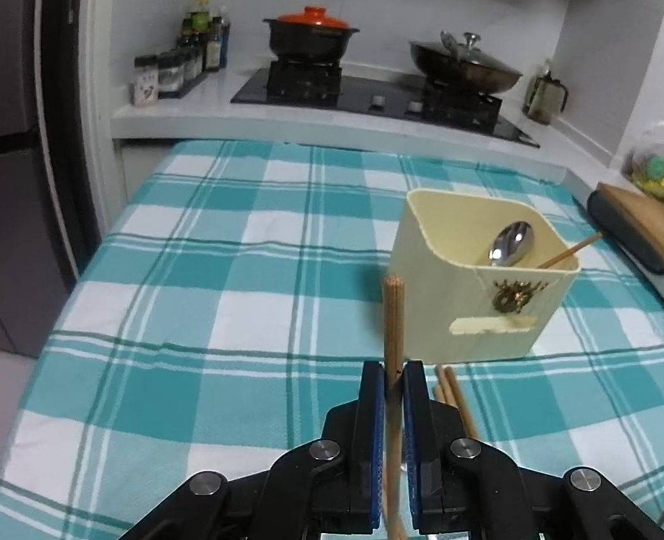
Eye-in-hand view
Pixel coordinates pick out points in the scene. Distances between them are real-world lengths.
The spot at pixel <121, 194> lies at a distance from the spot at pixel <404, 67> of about 94.8 cm.
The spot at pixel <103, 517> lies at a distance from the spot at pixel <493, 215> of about 46.9 cm.
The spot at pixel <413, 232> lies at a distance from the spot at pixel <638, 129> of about 93.9 cm.
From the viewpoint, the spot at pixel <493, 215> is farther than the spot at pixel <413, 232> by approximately 6.5 cm.
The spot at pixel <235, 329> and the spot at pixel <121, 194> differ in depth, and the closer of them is the spot at pixel <235, 329>.
